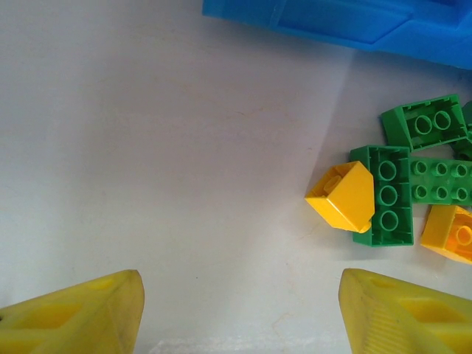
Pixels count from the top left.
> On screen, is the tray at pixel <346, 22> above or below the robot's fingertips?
In the image, the tray at pixel <346, 22> is above the robot's fingertips.
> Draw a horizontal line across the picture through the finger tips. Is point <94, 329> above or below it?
In the picture, point <94, 329> is below the finger tips.
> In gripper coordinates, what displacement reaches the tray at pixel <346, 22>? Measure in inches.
It's 2.5 inches to the right, 3.2 inches up and 4.9 inches forward.
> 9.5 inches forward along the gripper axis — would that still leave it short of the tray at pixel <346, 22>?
No.
